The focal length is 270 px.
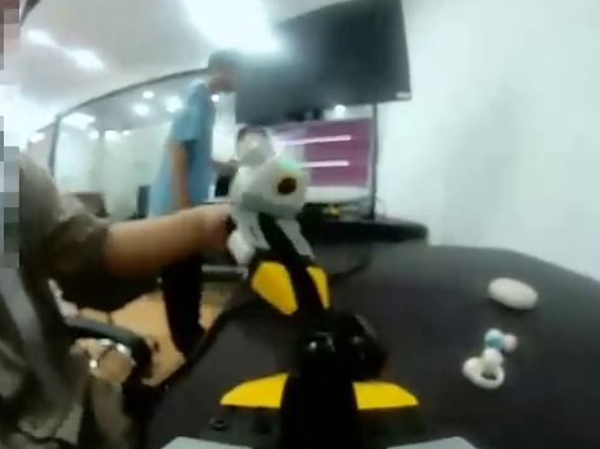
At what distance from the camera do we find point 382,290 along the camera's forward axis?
0.300m

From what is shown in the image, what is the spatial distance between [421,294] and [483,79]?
948 mm

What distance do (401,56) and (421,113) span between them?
921mm

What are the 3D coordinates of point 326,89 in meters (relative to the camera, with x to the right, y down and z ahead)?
(0.070, -0.396, 0.714)

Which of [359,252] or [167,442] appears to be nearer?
[167,442]

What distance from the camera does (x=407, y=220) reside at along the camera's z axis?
160.4cm

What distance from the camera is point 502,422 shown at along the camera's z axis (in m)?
0.078

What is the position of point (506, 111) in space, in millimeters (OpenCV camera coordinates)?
(660, -401, 638)

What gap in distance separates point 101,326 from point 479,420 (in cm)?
59.6

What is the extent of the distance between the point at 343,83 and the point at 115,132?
134.10 inches

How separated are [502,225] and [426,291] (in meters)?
0.659

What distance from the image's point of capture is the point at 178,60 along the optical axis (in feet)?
8.524

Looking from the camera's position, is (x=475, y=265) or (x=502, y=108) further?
(x=502, y=108)

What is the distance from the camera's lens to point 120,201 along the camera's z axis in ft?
9.380

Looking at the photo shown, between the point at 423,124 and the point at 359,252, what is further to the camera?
the point at 423,124

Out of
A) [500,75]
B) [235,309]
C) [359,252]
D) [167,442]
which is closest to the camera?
[167,442]

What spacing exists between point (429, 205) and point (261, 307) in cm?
127.3

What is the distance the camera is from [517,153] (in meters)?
0.609

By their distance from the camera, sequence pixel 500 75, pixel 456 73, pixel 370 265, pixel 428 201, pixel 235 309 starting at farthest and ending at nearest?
pixel 428 201 > pixel 456 73 > pixel 500 75 > pixel 370 265 > pixel 235 309

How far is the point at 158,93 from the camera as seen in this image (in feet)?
8.934

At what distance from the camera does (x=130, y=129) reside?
277.7 centimetres

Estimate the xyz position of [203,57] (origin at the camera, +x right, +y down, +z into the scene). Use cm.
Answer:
(-116.0, -198.7, 259.4)

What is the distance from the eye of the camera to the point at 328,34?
0.673 meters
